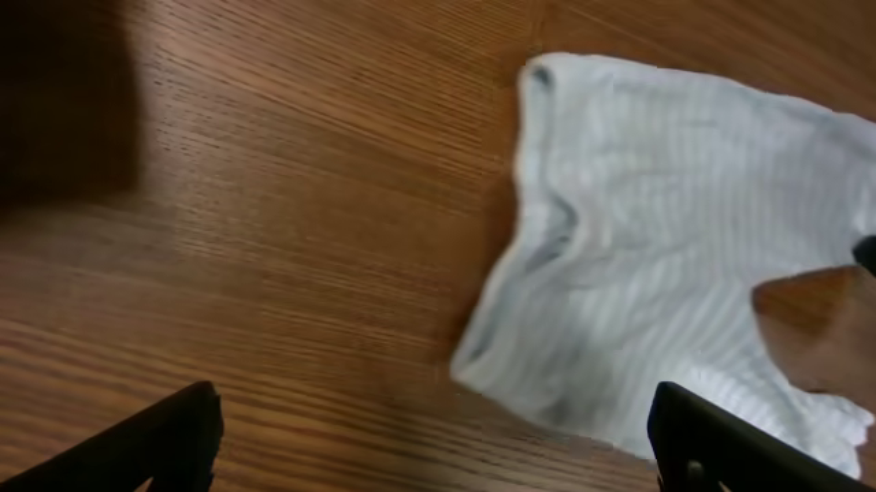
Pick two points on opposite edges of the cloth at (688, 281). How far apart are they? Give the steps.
Physical size: about 22.6 cm
Edge pixels: (646, 456), (736, 83)
Size in pixels = sqrt((736 - 646)^2 + (456 - 83)^2) = 384 px
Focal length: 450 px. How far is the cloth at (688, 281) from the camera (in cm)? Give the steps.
Distance from the camera = focal length * physical size / size in pixels = 450 * 22.6 / 384 = 26.5 cm
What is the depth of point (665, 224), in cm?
25.2
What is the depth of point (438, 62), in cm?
21.4
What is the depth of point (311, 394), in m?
0.208
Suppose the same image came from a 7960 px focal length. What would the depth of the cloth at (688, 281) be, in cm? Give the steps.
Distance from the camera = focal length * physical size / size in pixels = 7960 * 22.6 / 384 = 468.5 cm
